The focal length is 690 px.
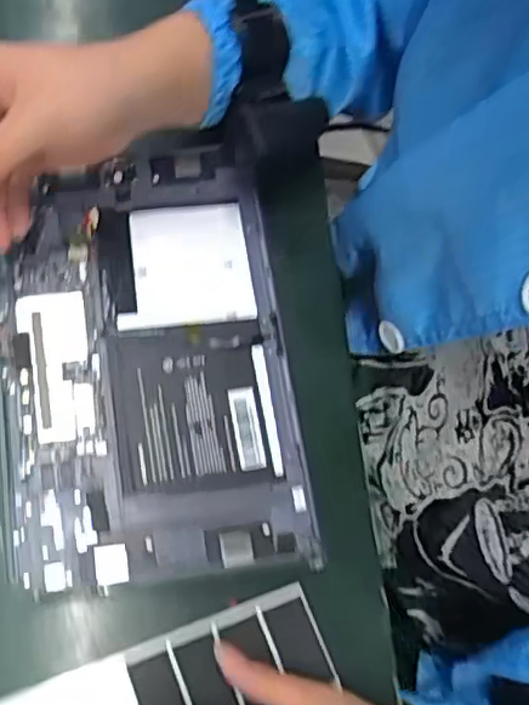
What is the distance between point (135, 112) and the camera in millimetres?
366

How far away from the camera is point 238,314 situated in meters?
0.409

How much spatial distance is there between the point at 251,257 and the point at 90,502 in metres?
0.176

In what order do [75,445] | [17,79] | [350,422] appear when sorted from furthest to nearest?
[350,422] → [75,445] → [17,79]

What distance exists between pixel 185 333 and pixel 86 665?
0.633 ft

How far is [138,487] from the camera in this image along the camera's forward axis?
36.9 centimetres

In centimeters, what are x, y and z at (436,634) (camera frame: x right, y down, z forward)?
(10.7, 18.2, 46.2)

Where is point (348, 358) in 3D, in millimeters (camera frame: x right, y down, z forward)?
(53, 5, 477)

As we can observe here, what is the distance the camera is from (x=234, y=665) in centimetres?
35.8

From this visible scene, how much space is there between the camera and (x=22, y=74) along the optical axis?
0.330 m

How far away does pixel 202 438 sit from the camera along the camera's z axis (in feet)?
1.260

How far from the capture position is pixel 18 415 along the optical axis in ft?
1.199

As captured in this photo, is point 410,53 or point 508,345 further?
point 410,53

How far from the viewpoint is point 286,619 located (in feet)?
1.264

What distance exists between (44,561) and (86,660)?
6.3 cm

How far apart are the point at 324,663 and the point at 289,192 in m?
0.280

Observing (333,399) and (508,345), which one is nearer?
(508,345)

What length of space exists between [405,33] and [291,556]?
1.000ft

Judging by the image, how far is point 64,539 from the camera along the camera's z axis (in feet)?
1.146

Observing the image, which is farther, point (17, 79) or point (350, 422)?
point (350, 422)

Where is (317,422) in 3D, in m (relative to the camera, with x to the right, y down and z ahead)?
(0.032, 0.047, 0.465)

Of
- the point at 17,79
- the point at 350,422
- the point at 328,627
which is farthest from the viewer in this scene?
the point at 350,422
